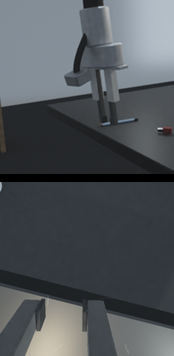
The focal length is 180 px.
<question>Is the point at [150, 310] more remote from the camera than the point at [141, 219]? Format: JSON</question>
<answer>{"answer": false}</answer>
<question>How far off is the point at [117, 237] from the point at [150, 310], in centimeters? Format: JSON</question>
<answer>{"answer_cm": 75.9}</answer>
<question>Find the distance between the point at [117, 237] and the camera. (Unit: centimeters) Format: JSON</question>
<answer>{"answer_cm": 91.4}</answer>
<question>How far into the scene is the point at [70, 259], counting from the camera, in centimeters? Format: JSON</question>
<answer>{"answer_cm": 95.7}</answer>
<question>Please tell me the depth of the point at [140, 235] as seen from the camera. (Unit: centimeters) Format: JSON</question>
<answer>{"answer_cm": 90.9}</answer>
<question>For the log: distance between the point at [70, 259] and the point at [140, 235], in centimeters? Format: JSON</question>
<answer>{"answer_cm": 38.0}</answer>
<question>What's the camera's distance to the point at [150, 273], in centimeters? Format: JSON</question>
<answer>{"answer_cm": 97.9}</answer>
